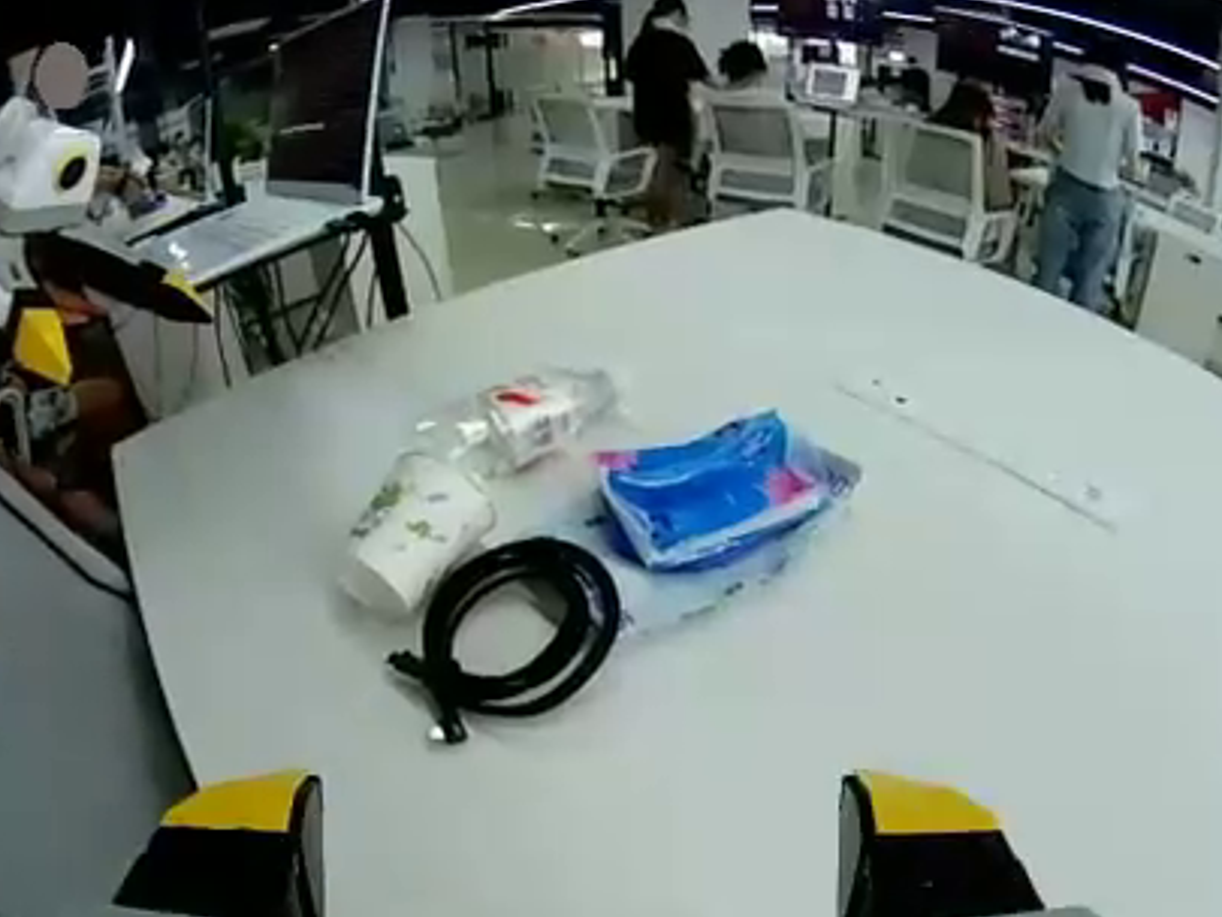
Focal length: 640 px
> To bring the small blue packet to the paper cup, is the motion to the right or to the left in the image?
left
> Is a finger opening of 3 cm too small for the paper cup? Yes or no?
yes
